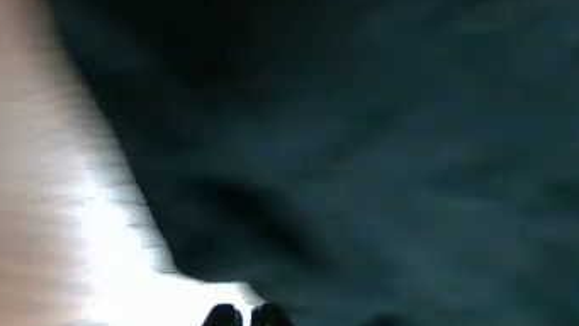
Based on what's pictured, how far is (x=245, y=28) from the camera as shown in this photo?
150mm

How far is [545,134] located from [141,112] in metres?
0.128

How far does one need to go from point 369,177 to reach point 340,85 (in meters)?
0.033

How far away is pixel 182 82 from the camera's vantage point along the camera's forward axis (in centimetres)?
15.4

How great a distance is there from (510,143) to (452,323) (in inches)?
2.91

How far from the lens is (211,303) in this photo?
0.190 m

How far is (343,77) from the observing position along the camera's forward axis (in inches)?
6.37

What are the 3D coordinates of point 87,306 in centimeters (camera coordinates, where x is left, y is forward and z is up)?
(6.8, 18.2, -4.8)

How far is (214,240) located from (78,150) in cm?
5.1

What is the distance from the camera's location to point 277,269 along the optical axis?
18.7 centimetres

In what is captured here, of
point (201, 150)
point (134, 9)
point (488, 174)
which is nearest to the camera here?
point (134, 9)

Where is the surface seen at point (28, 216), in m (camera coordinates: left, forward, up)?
(0.080, 0.164, -0.016)

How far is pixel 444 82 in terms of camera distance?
16.8 cm

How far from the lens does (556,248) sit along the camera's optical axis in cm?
20.5

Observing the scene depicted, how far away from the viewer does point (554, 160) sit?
189mm

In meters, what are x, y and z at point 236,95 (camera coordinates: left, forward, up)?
(0.015, 0.159, 0.019)

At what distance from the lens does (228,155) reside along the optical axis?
16.6 centimetres

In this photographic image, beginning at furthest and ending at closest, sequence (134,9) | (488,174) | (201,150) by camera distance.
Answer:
(488,174) > (201,150) > (134,9)

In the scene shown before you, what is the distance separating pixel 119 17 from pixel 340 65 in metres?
0.063

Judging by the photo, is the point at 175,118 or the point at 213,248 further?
the point at 213,248

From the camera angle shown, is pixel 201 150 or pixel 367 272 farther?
pixel 367 272

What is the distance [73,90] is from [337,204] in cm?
8.8

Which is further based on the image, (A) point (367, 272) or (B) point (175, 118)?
(A) point (367, 272)
